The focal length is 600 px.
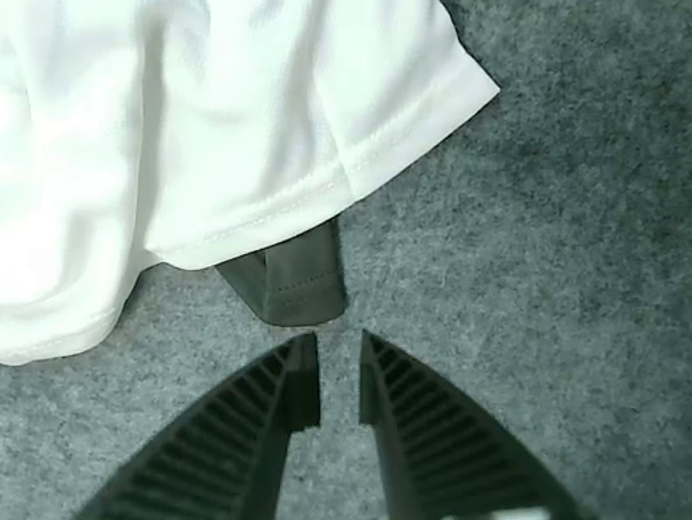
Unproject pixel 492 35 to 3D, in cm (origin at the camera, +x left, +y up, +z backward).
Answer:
(-5.3, 8.1, -21.5)

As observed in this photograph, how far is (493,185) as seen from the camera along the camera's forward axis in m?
0.23

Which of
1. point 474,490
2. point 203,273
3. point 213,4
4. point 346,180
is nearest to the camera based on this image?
point 474,490

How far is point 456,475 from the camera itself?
0.08 meters

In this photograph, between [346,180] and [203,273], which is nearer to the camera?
[346,180]

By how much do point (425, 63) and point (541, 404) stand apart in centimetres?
13.8

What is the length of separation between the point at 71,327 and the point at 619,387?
0.21 meters

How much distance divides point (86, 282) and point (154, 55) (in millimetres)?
86

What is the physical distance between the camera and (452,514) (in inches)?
2.99

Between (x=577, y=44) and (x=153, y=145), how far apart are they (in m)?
0.15

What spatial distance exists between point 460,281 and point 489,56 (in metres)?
0.08

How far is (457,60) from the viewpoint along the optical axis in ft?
0.69

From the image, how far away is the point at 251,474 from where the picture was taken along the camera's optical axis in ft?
0.29

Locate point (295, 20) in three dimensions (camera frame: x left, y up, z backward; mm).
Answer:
(16, 75, -186)

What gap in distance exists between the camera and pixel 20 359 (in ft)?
0.79

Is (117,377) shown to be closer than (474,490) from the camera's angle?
No

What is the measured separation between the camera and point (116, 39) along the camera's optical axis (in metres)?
0.17

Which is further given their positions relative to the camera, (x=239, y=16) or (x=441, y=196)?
(x=441, y=196)

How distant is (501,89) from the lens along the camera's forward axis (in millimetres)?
218

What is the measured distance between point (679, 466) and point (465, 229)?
0.13m

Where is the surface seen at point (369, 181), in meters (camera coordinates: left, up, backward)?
(-0.009, 0.029, -0.219)

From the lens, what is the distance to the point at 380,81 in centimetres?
20.2

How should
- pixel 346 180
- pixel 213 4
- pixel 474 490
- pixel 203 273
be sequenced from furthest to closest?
pixel 203 273, pixel 346 180, pixel 213 4, pixel 474 490
